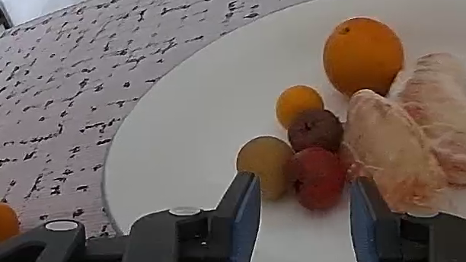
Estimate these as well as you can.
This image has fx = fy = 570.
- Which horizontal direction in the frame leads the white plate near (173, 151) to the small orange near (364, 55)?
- right
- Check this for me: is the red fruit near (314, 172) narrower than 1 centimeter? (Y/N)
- N
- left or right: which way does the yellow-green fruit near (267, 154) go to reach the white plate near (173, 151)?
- left
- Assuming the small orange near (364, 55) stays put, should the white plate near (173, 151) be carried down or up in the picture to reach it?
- up
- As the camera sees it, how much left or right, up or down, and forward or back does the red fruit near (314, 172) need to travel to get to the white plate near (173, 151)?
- left by 6.5 centimeters, up by 0.0 centimeters and forward by 3.9 centimeters
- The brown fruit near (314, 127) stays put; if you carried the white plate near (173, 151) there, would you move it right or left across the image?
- right
